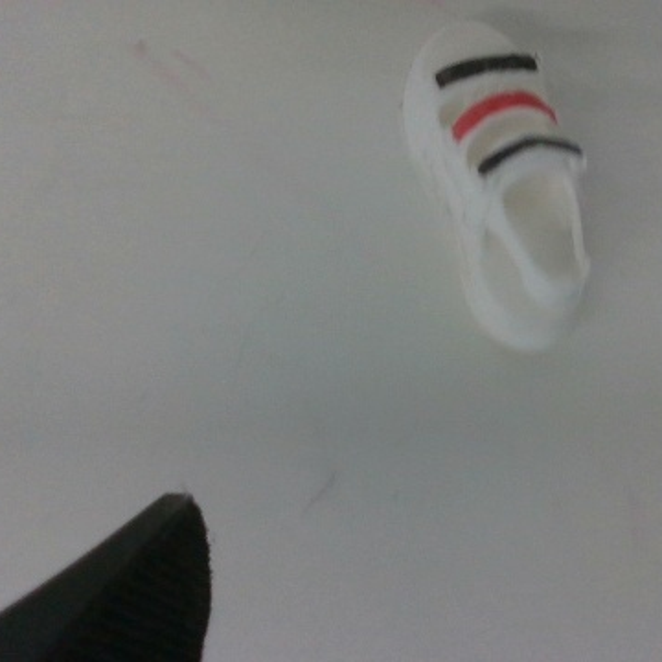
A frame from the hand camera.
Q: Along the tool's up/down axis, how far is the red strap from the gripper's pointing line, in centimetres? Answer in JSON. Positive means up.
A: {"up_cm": 4.8}
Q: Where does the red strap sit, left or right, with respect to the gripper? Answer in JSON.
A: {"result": "right"}
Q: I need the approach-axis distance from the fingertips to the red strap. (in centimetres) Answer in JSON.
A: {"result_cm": 20.8}
